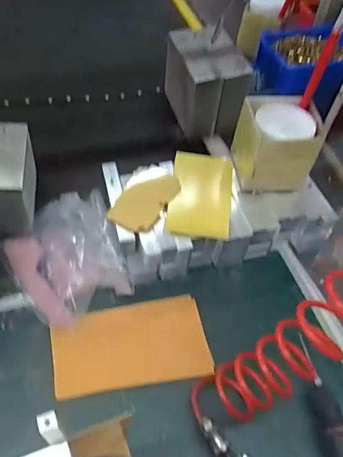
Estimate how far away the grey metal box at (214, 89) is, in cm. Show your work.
Endpoints: (207, 25), (207, 136)
Real size ≈ 24.3 cm
Size in pixels = 136 - 25 = 111 px
Focal length ≈ 400 px
Distance = focal length × real size / size in pixels = 400 × 24.3 / 111 = 87.6 cm
